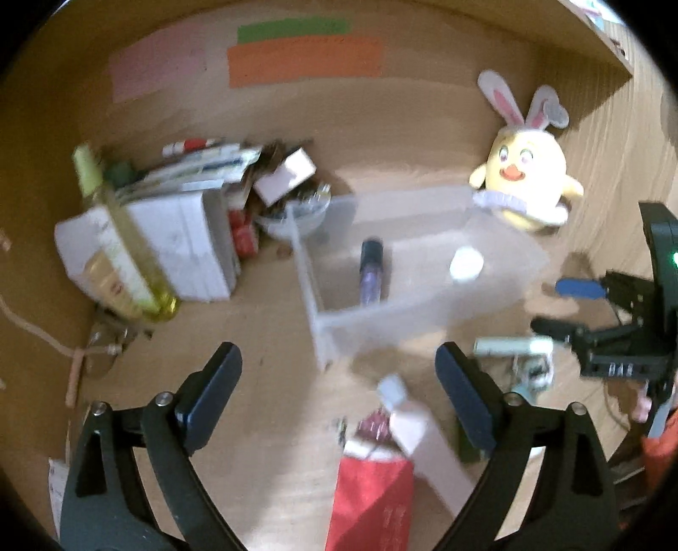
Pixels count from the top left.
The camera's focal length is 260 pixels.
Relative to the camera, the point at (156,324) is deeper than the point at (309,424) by 6.8 centimeters.
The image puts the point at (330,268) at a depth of 31.5 centimeters.
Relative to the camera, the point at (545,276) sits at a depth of 29.5 centimeters.
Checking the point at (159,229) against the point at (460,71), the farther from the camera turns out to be the point at (460,71).
